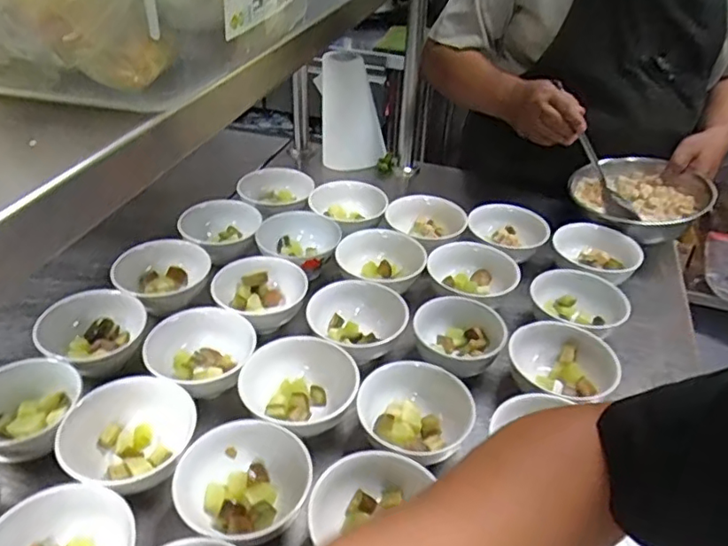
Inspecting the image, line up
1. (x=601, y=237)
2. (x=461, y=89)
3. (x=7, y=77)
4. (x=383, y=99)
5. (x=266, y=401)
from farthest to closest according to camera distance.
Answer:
(x=383, y=99) > (x=461, y=89) > (x=601, y=237) > (x=266, y=401) > (x=7, y=77)

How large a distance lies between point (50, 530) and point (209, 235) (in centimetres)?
45.5

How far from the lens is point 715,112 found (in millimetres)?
1135

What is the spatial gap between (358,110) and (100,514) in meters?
0.799

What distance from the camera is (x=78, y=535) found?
0.501 metres

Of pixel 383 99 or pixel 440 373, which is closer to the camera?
pixel 440 373

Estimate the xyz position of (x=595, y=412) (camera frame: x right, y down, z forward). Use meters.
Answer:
(0.149, 0.090, 0.375)

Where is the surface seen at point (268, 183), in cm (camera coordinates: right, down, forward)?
(-15.9, -15.0, 97.1)

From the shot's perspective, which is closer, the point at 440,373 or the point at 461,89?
the point at 440,373

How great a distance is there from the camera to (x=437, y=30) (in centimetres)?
107.4

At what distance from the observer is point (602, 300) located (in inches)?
30.61

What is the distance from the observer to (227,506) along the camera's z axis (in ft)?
1.717

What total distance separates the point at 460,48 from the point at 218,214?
21.25 inches

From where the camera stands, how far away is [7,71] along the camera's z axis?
289 mm

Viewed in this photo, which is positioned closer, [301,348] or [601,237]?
[301,348]

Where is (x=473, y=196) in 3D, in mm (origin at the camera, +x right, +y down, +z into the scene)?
(217, -152, 1154)

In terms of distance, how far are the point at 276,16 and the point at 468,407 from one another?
1.371 ft

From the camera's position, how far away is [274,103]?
1986 mm

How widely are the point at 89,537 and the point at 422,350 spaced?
0.376 m

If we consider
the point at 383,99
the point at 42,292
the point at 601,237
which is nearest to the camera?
the point at 42,292

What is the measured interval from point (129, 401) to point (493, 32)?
836 mm

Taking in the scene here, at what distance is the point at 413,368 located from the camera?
0.625 meters

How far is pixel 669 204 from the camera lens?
0.929 meters
